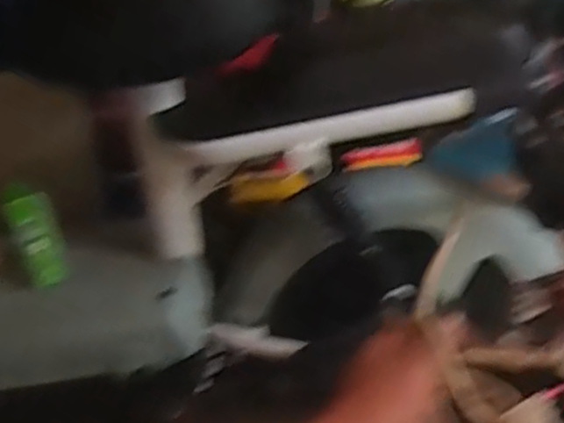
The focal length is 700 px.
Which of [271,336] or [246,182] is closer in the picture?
[271,336]

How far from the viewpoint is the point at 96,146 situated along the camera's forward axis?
3.315 ft

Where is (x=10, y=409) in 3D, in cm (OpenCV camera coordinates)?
(-36.0, 26.3, 93.4)

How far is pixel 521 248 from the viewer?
0.924 meters

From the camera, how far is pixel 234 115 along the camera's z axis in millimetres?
823

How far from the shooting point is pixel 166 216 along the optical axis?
0.877 metres

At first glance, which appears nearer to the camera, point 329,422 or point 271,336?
point 329,422

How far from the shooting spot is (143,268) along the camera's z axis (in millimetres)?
865

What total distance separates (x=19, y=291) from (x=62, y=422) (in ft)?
0.700

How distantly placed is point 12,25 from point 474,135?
2.602ft

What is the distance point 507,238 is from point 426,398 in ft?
1.719

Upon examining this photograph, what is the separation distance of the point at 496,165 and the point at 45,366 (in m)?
0.836

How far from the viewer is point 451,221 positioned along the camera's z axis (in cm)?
91.3

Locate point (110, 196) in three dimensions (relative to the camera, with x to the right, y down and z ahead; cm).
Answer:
(-25.1, -2.3, 102.8)

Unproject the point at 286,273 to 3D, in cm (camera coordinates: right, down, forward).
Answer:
(0.6, 8.1, 91.0)

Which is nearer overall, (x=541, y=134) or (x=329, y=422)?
(x=329, y=422)

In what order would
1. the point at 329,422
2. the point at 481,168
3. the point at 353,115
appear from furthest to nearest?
1. the point at 481,168
2. the point at 353,115
3. the point at 329,422

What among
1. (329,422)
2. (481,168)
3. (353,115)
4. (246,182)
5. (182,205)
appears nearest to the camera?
(329,422)

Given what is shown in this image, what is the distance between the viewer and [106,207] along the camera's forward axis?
1021 mm

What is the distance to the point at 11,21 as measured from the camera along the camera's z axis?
1126 mm

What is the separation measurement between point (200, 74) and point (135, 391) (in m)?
0.430

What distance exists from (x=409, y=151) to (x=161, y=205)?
1.533 ft

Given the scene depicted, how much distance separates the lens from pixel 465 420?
439 millimetres
